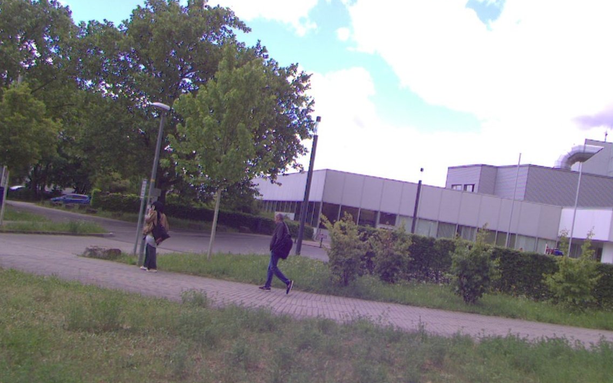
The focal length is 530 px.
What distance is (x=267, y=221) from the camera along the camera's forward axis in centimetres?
3984

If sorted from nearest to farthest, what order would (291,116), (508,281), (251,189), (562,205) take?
(508,281), (291,116), (251,189), (562,205)

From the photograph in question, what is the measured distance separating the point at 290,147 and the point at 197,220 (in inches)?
395

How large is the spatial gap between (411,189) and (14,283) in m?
37.8

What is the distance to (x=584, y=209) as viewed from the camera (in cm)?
3963

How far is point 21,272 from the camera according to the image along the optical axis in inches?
380

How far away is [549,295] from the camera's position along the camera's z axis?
54.8ft

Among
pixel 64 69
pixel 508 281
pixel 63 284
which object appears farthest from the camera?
pixel 64 69

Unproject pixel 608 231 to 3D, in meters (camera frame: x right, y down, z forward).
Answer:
(22.37, 2.81, 37.14)

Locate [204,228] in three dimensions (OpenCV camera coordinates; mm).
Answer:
(-6497, 2337, 35245)

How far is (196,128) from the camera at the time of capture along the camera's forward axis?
16232 millimetres

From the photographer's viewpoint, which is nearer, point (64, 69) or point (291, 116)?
point (64, 69)

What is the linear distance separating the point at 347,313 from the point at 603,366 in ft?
15.8

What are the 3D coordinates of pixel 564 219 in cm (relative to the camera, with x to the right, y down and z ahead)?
(2101, 217, 4137)

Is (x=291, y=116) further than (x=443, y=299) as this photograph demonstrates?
Yes

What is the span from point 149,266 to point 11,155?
438 inches

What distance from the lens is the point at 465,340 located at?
7.80 meters

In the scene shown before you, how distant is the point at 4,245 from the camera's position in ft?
53.9

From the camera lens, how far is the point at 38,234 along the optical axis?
21196mm

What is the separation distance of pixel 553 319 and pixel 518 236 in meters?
31.8

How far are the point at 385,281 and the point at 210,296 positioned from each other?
7.04 meters

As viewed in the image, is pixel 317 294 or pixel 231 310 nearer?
pixel 231 310

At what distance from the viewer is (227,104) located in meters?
15.3
